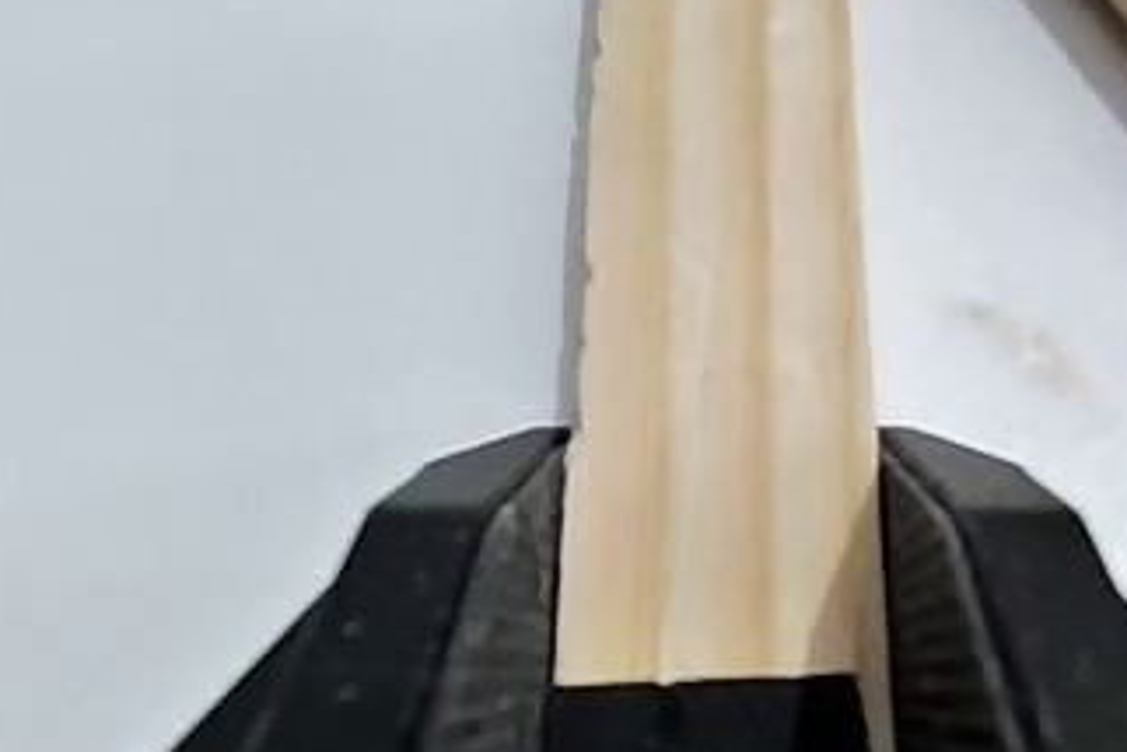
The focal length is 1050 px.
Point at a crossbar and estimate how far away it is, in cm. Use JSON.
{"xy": [715, 159], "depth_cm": 11.1}
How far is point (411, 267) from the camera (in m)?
0.12
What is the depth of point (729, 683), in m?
0.09
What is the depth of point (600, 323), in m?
0.10
